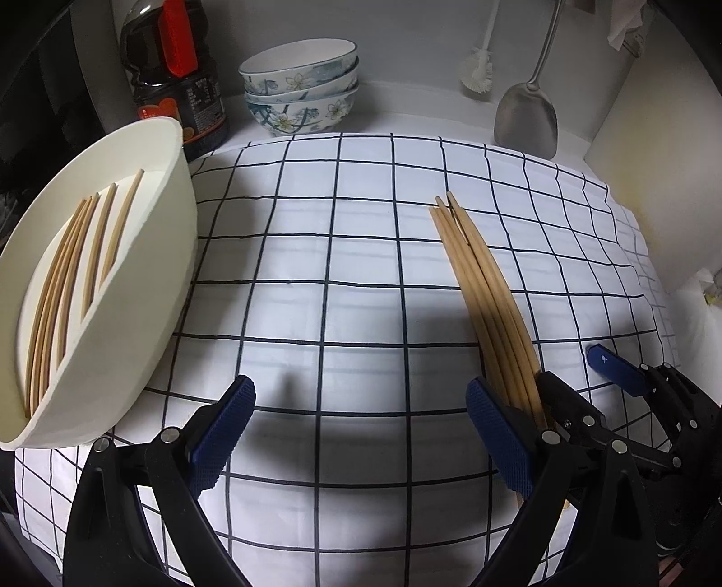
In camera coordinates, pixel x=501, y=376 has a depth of 0.145 m.
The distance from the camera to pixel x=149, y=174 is 0.189 m.
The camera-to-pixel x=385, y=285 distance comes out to 0.173 m.
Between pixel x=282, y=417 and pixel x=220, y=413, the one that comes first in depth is pixel x=220, y=413.
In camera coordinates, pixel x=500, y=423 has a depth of 0.079 m.
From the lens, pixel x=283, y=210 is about 0.198 m away.
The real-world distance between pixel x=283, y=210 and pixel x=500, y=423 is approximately 0.195 m.
